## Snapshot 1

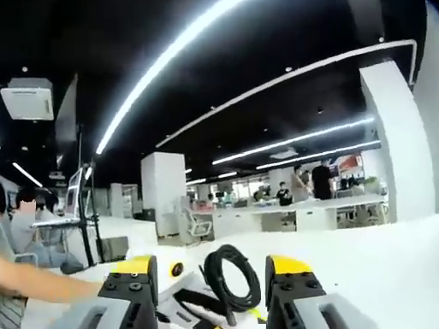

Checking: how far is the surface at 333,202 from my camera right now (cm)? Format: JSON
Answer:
{"value_cm": 213}
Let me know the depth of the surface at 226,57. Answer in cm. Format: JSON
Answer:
{"value_cm": 217}
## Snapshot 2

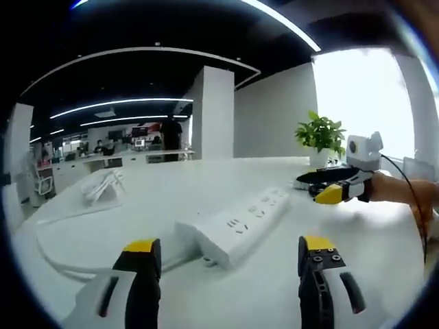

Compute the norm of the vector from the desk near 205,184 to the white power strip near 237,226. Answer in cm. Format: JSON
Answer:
{"value_cm": 28}
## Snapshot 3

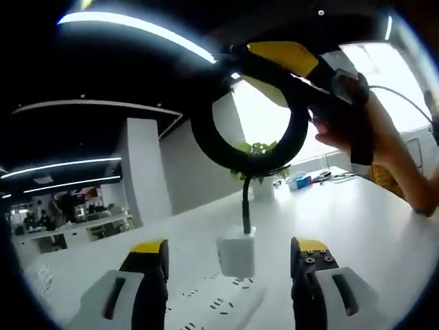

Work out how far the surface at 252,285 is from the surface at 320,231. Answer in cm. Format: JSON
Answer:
{"value_cm": 20}
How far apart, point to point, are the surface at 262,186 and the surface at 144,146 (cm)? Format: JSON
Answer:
{"value_cm": 250}
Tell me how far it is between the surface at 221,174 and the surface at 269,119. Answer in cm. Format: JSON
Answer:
{"value_cm": 135}
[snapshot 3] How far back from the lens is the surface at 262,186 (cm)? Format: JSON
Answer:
{"value_cm": 82}
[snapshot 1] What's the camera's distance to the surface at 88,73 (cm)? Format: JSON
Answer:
{"value_cm": 188}
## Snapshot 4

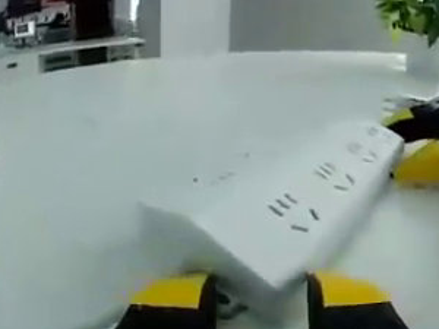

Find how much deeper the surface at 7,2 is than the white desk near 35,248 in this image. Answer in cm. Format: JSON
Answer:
{"value_cm": 327}
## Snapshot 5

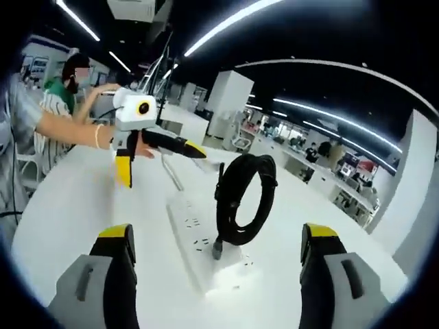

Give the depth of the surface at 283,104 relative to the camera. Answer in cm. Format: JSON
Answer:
{"value_cm": 447}
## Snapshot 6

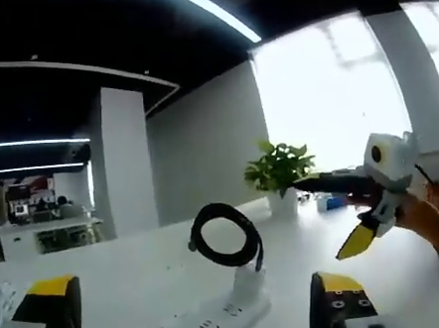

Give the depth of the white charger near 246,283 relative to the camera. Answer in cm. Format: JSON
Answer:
{"value_cm": 26}
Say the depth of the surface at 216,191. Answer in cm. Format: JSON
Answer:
{"value_cm": 305}
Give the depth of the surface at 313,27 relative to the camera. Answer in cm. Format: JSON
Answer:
{"value_cm": 199}
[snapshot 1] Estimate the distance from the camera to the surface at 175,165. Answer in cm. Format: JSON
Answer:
{"value_cm": 524}
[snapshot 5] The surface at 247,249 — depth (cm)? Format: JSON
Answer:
{"value_cm": 23}
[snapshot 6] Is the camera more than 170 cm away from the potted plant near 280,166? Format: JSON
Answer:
{"value": false}
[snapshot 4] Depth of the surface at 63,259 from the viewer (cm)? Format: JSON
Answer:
{"value_cm": 15}
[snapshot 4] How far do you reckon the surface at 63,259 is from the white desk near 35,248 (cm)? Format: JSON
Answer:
{"value_cm": 2}
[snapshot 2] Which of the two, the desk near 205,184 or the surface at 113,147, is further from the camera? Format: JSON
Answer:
{"value": "surface at 113,147"}
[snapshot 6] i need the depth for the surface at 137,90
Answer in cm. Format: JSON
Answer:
{"value_cm": 303}
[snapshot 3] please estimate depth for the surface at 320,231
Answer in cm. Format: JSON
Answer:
{"value_cm": 25}
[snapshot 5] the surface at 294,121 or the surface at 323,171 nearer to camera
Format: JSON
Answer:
{"value": "surface at 323,171"}
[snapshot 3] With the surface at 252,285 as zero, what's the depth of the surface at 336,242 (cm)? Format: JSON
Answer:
{"value_cm": 4}
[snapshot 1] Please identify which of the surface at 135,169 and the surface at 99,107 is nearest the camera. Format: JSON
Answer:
{"value": "surface at 99,107"}
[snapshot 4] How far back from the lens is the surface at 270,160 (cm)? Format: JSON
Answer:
{"value_cm": 18}
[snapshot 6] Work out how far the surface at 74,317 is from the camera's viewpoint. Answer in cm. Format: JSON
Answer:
{"value_cm": 6}
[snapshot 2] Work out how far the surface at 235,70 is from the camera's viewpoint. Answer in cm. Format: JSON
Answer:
{"value_cm": 277}
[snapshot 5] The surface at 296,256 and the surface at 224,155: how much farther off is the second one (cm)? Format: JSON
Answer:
{"value_cm": 52}
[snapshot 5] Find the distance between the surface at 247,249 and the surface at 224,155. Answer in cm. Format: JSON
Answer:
{"value_cm": 56}
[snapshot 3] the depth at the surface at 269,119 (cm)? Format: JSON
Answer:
{"value_cm": 215}
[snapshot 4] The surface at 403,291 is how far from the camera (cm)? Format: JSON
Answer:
{"value_cm": 12}
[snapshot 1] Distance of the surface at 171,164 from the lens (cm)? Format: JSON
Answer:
{"value_cm": 519}
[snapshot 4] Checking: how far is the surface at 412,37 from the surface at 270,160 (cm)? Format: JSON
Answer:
{"value_cm": 84}
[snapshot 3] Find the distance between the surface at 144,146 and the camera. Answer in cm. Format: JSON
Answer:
{"value_cm": 246}
